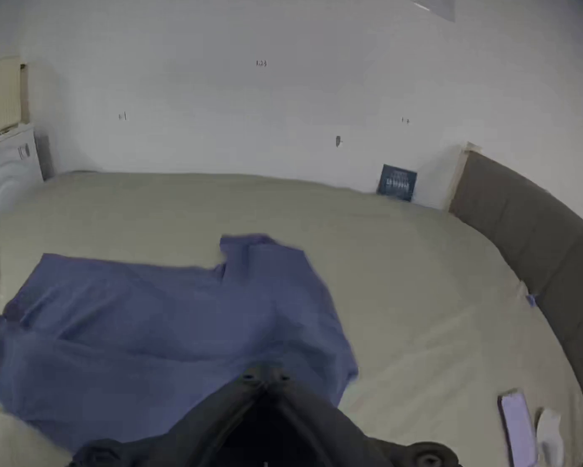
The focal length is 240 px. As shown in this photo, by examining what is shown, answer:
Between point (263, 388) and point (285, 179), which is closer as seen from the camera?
point (263, 388)

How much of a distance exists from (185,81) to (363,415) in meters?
1.15

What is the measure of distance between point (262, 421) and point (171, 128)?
1100 mm

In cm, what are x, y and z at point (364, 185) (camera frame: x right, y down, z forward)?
(32.7, -21.9, 103.5)

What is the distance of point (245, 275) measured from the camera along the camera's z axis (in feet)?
1.30

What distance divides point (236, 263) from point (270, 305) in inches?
4.30

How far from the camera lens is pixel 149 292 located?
1.099 feet

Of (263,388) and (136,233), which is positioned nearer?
(263,388)

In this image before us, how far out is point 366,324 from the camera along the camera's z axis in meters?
0.36

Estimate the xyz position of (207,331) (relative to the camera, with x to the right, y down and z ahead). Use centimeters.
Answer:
(-11.8, 13.7, 30.0)

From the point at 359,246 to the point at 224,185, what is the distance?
0.51 meters

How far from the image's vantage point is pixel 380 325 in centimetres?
36.3

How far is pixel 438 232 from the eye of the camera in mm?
709

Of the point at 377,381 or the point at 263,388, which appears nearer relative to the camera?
the point at 263,388

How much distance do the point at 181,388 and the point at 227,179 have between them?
762 millimetres

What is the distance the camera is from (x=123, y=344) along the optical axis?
0.25 m

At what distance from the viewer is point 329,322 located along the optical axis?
33.7cm

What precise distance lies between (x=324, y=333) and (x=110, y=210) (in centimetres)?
66.8

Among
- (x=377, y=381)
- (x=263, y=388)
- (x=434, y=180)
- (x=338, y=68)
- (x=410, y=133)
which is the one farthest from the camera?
(x=434, y=180)

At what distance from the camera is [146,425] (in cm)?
17.1

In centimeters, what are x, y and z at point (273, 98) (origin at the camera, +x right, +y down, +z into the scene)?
(-6.1, -53.5, 85.2)

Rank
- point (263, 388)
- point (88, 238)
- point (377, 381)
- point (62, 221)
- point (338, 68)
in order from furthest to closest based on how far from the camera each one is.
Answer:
point (338, 68), point (62, 221), point (88, 238), point (377, 381), point (263, 388)

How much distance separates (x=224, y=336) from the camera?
0.30 metres
